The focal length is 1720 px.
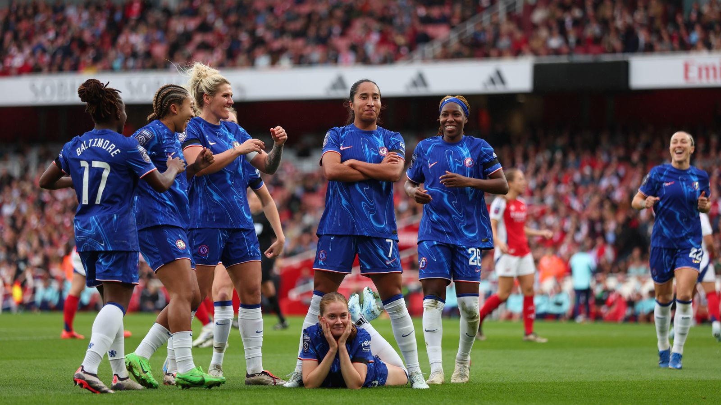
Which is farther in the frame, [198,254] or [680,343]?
[680,343]

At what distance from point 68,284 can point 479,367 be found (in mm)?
33099

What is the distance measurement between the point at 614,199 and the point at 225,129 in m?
31.8

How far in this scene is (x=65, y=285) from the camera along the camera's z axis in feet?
160

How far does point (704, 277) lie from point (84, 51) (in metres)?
39.1

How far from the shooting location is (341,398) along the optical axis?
1103 centimetres

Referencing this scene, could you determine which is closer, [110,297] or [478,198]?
[110,297]

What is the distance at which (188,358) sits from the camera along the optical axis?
38.4 ft

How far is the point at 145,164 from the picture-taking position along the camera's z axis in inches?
448

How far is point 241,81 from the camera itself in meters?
55.1

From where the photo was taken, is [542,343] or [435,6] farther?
[435,6]

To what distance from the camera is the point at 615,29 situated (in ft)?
160

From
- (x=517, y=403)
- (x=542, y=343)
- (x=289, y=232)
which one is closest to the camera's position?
(x=517, y=403)

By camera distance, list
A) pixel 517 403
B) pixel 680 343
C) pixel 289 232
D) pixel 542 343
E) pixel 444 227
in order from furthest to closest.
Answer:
pixel 289 232
pixel 542 343
pixel 680 343
pixel 444 227
pixel 517 403

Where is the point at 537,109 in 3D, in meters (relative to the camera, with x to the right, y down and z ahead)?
(5.75, -3.04, 55.87)

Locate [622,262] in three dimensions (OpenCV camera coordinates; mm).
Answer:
(5963, 1361, 39187)

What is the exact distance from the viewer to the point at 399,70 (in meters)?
51.2

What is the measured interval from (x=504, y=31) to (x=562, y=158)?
4.27 m

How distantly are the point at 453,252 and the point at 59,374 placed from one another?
3.61 m

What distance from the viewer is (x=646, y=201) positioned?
17297mm

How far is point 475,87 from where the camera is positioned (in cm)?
5022

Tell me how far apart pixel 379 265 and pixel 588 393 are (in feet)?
5.78

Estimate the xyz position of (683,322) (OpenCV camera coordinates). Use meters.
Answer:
(3.28, 1.22, 17.45)
